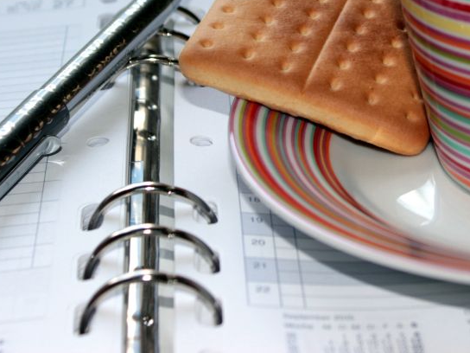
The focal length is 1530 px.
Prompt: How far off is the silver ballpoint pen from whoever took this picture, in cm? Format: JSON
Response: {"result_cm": 41.2}

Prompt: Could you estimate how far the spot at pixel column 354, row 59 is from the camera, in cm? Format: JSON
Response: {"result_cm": 41.9}

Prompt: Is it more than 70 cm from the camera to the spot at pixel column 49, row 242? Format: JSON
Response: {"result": false}

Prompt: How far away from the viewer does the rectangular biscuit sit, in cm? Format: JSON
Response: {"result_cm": 41.9}

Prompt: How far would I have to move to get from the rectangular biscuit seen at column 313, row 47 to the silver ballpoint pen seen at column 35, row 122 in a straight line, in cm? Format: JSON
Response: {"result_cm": 7.7}

